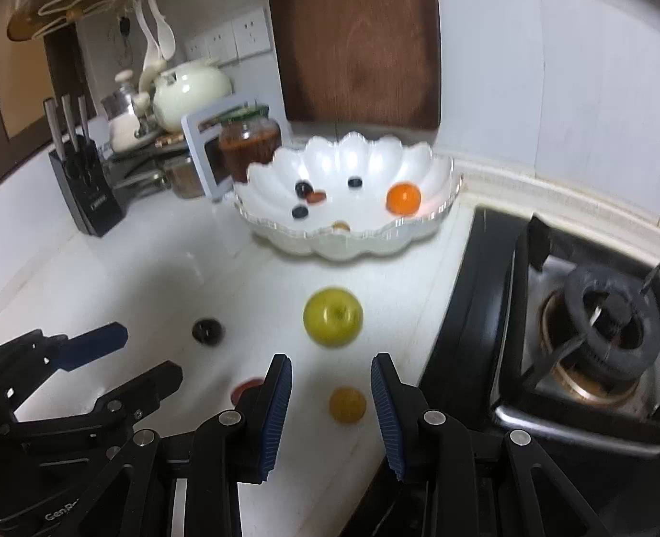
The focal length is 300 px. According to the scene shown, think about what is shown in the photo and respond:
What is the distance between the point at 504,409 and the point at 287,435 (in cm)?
15.8

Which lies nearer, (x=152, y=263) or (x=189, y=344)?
(x=189, y=344)

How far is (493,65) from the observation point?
286 millimetres

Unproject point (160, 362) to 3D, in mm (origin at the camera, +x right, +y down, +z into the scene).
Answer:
(-170, 92, 249)

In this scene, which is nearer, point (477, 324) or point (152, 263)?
point (477, 324)

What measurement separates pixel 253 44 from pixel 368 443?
62.1cm

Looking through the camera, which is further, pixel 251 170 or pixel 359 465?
pixel 251 170

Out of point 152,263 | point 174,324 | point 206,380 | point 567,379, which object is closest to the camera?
point 567,379

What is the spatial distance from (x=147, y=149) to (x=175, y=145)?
10.2 centimetres

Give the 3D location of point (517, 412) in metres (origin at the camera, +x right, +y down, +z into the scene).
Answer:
(0.132, 0.099, 0.159)

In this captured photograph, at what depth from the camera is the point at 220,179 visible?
47.9 centimetres

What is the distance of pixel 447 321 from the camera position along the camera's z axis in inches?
9.64

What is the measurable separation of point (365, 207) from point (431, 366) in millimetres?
243

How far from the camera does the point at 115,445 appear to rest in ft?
0.254

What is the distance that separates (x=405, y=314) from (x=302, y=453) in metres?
0.149

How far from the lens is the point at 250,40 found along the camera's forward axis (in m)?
0.420

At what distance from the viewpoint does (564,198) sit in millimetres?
330

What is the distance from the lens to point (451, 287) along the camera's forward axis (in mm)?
278

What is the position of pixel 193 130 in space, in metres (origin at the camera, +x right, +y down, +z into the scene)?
(-0.213, -0.220, 0.394)

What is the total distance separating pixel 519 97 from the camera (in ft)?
0.967

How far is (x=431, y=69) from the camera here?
1.023ft

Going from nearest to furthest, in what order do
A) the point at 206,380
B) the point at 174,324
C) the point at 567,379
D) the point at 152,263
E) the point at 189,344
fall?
the point at 567,379, the point at 206,380, the point at 189,344, the point at 174,324, the point at 152,263

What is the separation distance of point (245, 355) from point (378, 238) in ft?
0.517
